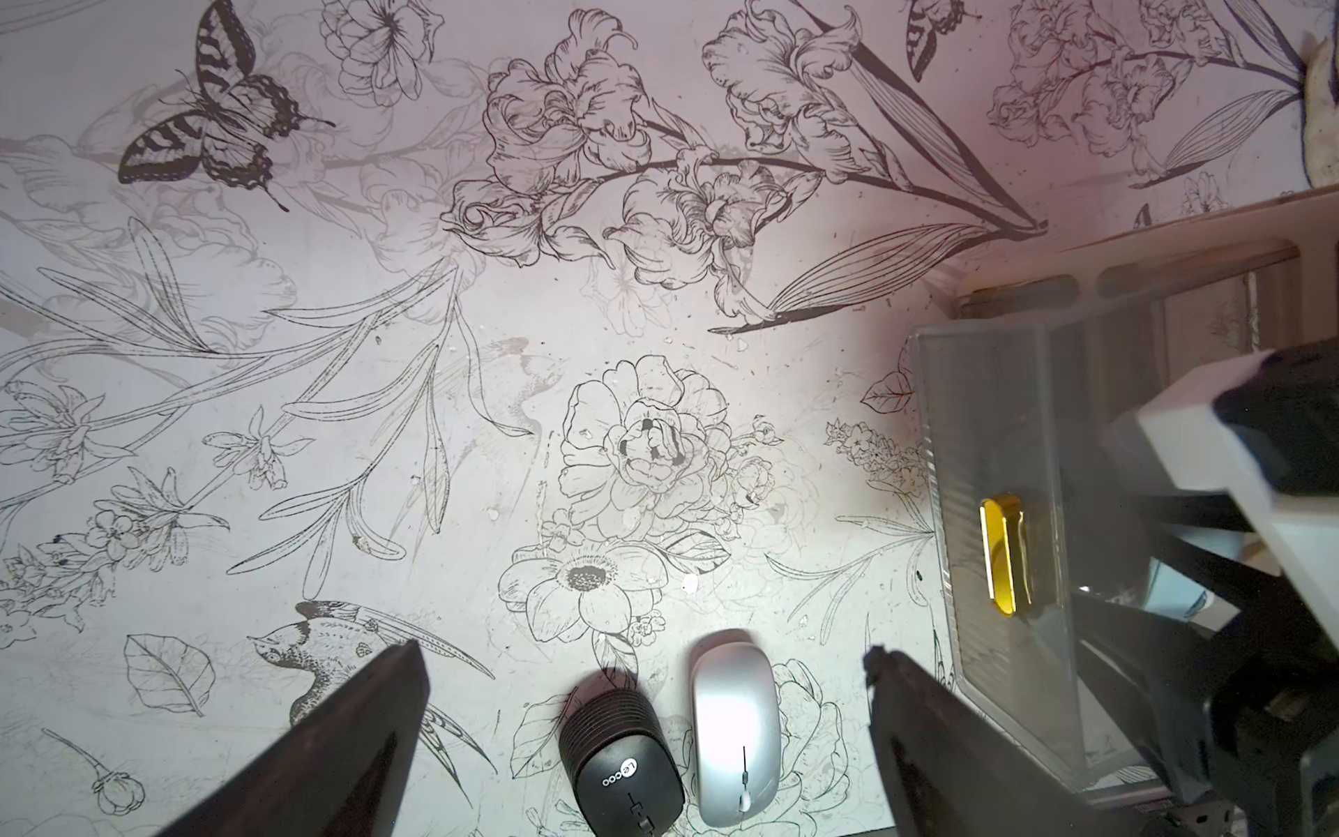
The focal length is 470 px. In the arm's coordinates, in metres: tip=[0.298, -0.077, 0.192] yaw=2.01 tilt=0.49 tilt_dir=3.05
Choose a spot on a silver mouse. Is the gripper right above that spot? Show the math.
Silver mouse: at (736, 716)
Where the gripper would land: (565, 487)
Error right in the picture ≈ 0.099 m
Error up in the picture ≈ -0.134 m
Picture right, in the arm's axes = (cos(yaw), sin(yaw)) = (cos(2.01), sin(2.01)) = (-0.425, 0.905)
Picture up, in the arm's axes = (-sin(yaw), cos(yaw)) = (-0.905, -0.425)
Move = error right × picture right + error up × picture up = 0.099 × (-0.425, 0.905) + (-0.134) × (-0.905, -0.425) = (0.079, 0.147) m
Goal = tip + move = (0.298, -0.077) + (0.079, 0.147) = (0.377, 0.070) m
Distance to move = √(0.079² + 0.147²) = 0.167 m
Lined up (within 0.02 m)? 0.167 ≥ 0.02, so no
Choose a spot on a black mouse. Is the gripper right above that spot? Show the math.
Black mouse: at (611, 742)
Where the gripper would land: (565, 487)
Error right in the picture ≈ 0.021 m
Error up in the picture ≈ -0.130 m
Picture right, in the arm's axes = (cos(yaw), sin(yaw)) = (cos(2.01), sin(2.01)) = (-0.425, 0.905)
Picture up, in the arm's axes = (-sin(yaw), cos(yaw)) = (-0.905, -0.425)
Move = error right × picture right + error up × picture up = 0.021 × (-0.425, 0.905) + (-0.130) × (-0.905, -0.425) = (0.109, 0.074) m
Goal = tip + move = (0.298, -0.077) + (0.109, 0.074) = (0.407, -0.003) m
Distance to move = √(0.109² + 0.074²) = 0.132 m
Lined up (within 0.02 m)? 0.132 ≥ 0.02, so no
